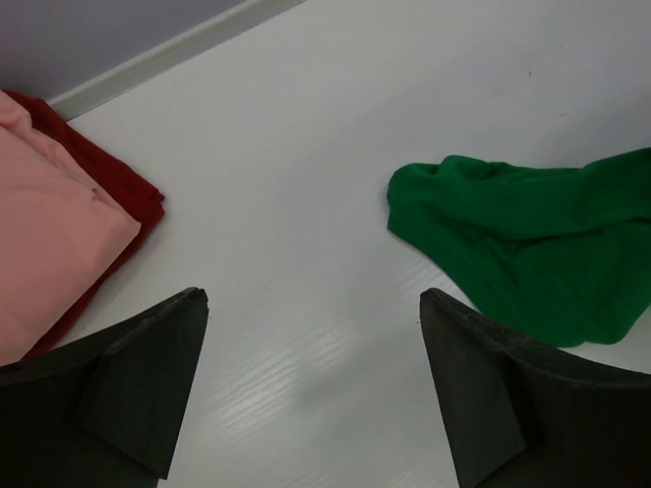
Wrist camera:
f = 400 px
Operator: Looking at this frame, how far are the fingertips from the green cloth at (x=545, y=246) in inches? Tell me briefly.
Robot: Something like 8.7 inches.
